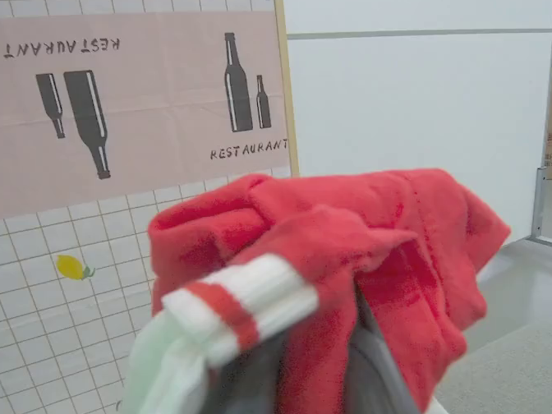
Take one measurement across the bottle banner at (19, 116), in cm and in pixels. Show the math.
Physical size ≈ 30.7 cm
Edge pixels: (11, 18), (28, 212)
Size in pixels = sqrt((28 - 11)^2 + (212 - 18)^2) = 195 px
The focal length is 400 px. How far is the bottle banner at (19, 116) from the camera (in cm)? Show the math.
Distance from the camera = focal length * physical size / size in pixels = 400 * 30.7 / 195 = 63.0 cm
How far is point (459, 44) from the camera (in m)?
1.073
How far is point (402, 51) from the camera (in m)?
1.043
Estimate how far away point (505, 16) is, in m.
1.098
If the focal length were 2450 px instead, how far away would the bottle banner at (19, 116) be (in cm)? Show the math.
Distance from the camera = focal length * physical size / size in pixels = 2450 * 30.7 / 195 = 385.7 cm
